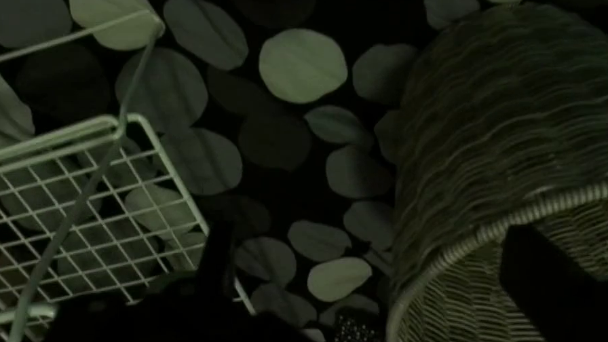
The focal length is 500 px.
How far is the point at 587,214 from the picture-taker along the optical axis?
1.692 feet

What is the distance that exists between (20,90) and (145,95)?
0.460 ft

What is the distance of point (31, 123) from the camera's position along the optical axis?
547 mm

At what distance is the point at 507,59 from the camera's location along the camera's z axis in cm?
38.1

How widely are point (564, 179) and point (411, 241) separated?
0.311 ft

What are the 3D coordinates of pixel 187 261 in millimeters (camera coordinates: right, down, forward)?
(-155, 121, 651)

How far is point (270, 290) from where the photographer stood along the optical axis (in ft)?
2.27

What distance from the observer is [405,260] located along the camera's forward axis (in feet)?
1.03

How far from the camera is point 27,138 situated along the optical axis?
0.56m

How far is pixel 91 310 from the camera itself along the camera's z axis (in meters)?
0.10

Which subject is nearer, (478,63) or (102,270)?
(478,63)

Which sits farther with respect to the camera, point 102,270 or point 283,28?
point 102,270

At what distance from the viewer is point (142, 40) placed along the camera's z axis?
0.48 meters

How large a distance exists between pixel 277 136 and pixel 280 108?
0.111ft

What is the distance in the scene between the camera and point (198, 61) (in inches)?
19.55

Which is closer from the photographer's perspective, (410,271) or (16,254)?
(410,271)

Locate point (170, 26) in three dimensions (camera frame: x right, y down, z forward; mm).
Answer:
(-129, -139, 478)

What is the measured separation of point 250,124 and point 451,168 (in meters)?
0.27

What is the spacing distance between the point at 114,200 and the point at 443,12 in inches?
16.74

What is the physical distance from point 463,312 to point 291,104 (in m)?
0.27

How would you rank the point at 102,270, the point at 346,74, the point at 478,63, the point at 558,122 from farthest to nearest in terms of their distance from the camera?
the point at 102,270 > the point at 346,74 > the point at 478,63 > the point at 558,122

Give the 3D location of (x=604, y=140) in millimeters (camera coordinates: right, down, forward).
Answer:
(157, -16, 272)

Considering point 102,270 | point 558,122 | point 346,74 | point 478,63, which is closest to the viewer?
point 558,122
